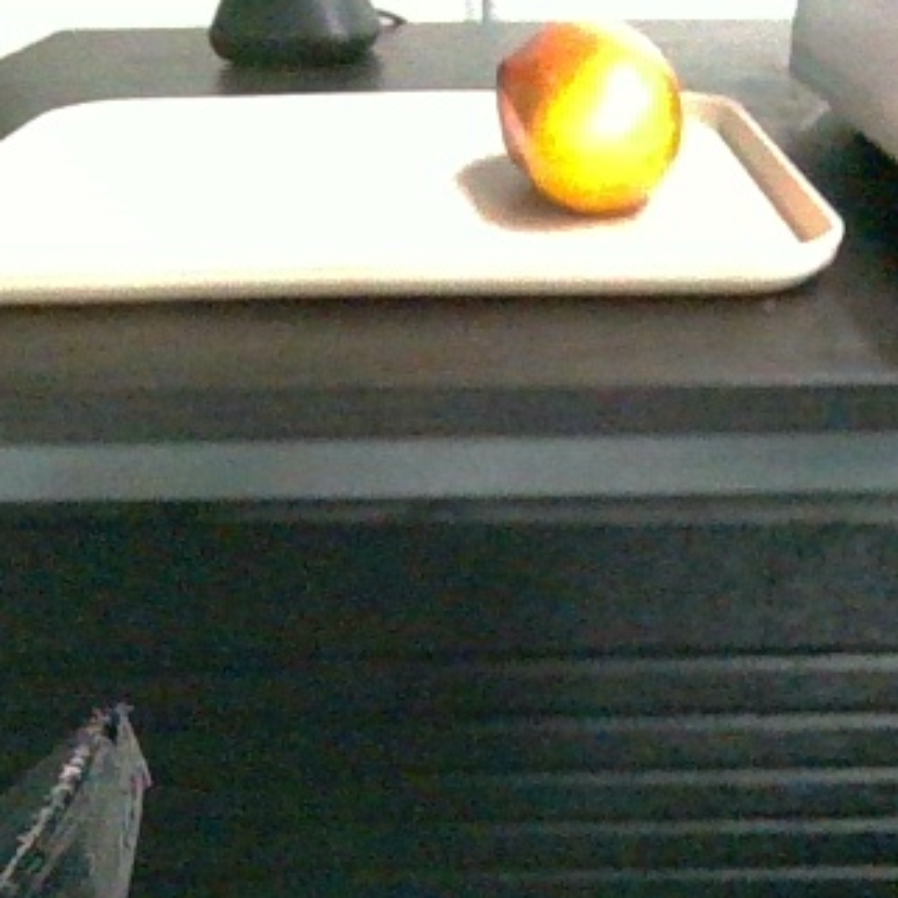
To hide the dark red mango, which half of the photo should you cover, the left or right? Right.
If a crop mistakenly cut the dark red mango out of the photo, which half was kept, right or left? Left.
